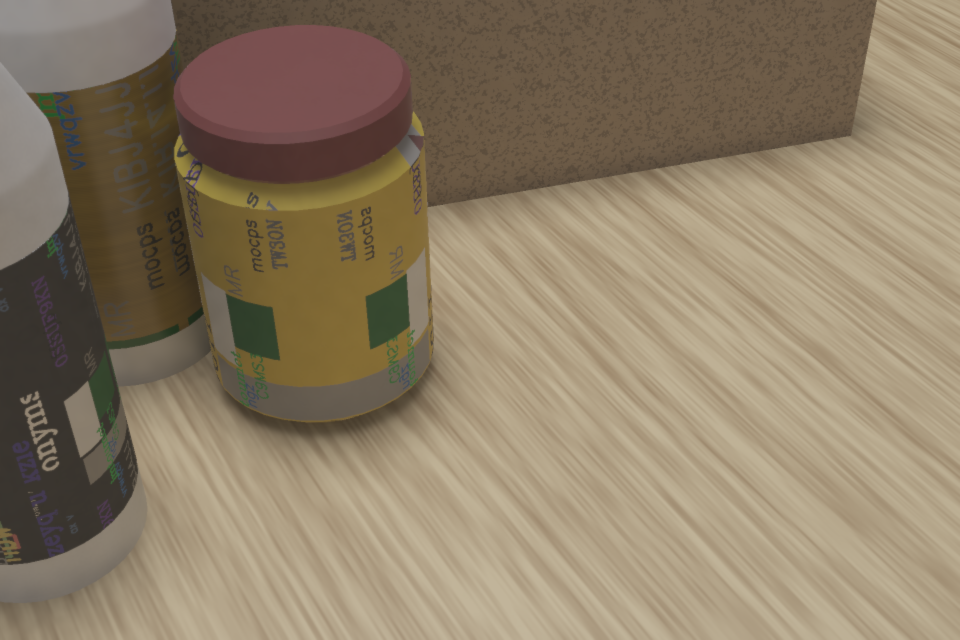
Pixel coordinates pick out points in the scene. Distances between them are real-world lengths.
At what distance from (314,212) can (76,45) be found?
0.240ft

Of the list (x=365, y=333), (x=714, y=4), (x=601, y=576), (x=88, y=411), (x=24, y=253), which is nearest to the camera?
(x=24, y=253)

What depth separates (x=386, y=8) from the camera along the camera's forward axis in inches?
16.51

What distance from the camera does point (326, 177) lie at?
1.080 feet

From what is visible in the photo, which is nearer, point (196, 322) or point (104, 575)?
point (104, 575)

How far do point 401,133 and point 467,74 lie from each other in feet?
0.357

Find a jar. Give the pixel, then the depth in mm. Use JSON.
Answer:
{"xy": [307, 219], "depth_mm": 332}

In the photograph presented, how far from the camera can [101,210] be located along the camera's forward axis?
0.358 metres

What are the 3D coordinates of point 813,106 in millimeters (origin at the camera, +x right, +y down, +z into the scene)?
(126, -81, 492)

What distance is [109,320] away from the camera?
0.382 metres

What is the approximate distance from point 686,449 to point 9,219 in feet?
0.646

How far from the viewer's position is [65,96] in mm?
335

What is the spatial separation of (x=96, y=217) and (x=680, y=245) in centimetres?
19.8

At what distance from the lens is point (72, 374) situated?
0.304m

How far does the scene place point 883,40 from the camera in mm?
567

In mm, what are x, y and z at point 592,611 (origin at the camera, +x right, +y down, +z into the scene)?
(29, 74, 329)

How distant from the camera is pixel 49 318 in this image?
0.954 feet

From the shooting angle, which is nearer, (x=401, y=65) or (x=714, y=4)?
(x=401, y=65)
